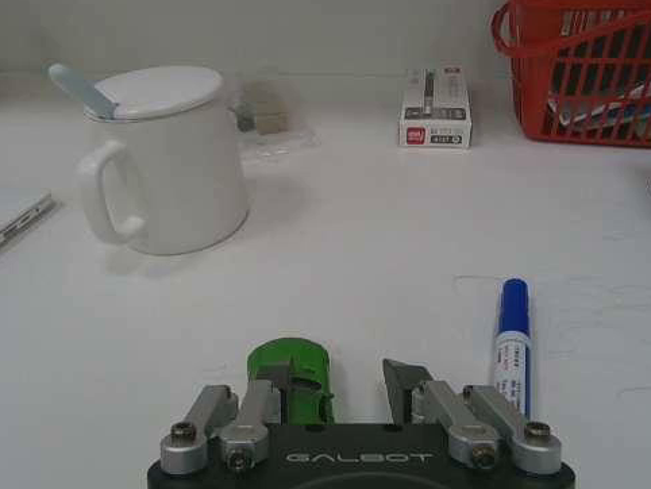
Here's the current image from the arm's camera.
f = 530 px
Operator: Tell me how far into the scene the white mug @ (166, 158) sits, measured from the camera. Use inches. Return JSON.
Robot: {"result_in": 11.9}
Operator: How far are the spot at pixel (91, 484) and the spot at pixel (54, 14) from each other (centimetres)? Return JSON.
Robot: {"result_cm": 63.9}
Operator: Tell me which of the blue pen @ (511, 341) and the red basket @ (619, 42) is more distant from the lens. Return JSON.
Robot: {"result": "red basket"}
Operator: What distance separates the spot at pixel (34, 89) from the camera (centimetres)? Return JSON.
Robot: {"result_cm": 64.0}
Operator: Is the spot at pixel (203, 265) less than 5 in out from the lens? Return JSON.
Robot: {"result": false}
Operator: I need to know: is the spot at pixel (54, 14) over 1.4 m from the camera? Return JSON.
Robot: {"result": false}
